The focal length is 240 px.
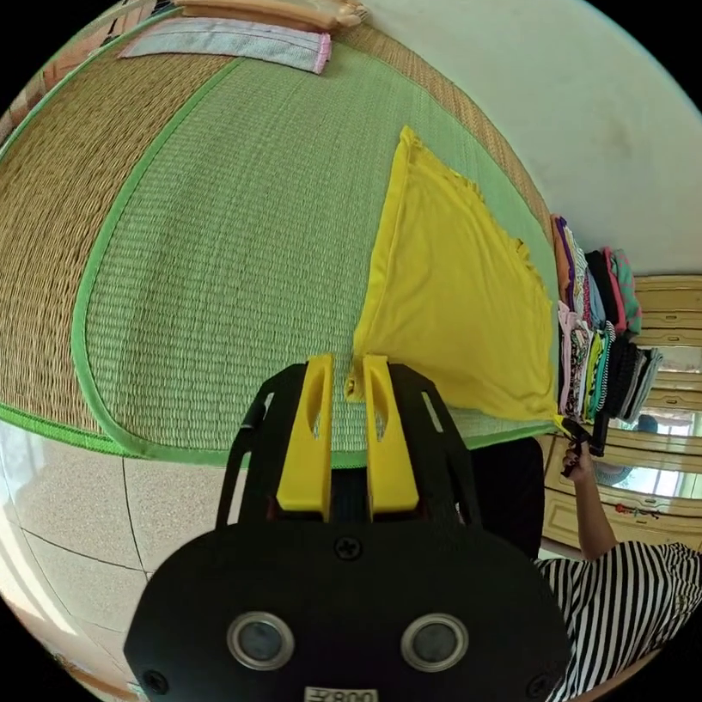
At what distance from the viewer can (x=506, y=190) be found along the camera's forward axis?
530 mm

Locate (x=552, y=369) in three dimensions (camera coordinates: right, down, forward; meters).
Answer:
(0.696, 0.050, 0.665)

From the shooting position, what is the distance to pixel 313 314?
228 millimetres

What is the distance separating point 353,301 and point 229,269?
0.414 ft

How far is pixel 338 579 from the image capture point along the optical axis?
0.038 meters

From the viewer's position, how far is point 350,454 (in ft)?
0.757

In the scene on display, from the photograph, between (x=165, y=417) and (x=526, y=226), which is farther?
(x=526, y=226)

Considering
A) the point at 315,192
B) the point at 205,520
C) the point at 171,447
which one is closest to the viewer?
the point at 171,447

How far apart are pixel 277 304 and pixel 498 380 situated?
1.301 ft

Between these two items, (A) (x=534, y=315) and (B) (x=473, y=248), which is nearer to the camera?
(B) (x=473, y=248)

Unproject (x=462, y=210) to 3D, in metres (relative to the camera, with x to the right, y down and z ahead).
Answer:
(0.189, -0.240, 0.350)

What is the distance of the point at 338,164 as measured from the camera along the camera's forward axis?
24.6cm

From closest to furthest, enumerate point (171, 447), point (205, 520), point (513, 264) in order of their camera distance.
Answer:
point (171, 447), point (513, 264), point (205, 520)

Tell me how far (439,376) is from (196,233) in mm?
316

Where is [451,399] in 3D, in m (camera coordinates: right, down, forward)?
(0.144, 0.068, 0.323)

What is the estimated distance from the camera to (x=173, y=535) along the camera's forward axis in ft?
1.792

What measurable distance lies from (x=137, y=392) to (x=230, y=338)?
8.8 cm

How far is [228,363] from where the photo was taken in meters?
0.183

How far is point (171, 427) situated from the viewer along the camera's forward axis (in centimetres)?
15.4

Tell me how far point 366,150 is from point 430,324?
257 mm

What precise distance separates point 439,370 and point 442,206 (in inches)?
9.87

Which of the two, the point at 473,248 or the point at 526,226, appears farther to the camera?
the point at 526,226

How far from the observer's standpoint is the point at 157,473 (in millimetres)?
549
